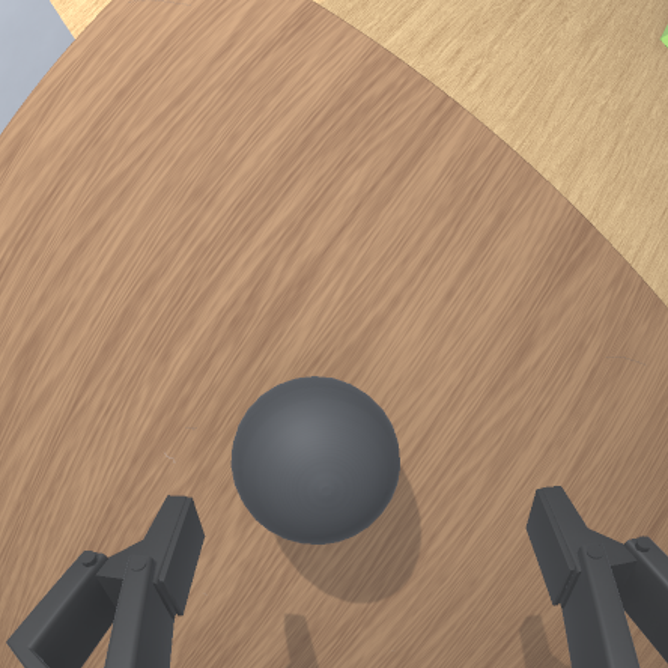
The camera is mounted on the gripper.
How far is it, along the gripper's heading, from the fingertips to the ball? 0.025 m more.
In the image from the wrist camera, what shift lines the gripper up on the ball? The move is 0.016 m to the left and 0.001 m up.
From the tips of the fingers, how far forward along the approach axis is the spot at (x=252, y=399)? 0.084 m from the fingertips.
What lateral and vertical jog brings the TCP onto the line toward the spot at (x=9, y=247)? You'd go 0.165 m to the left and 0.066 m up.
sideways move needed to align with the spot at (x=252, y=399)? Around 0.049 m to the left.
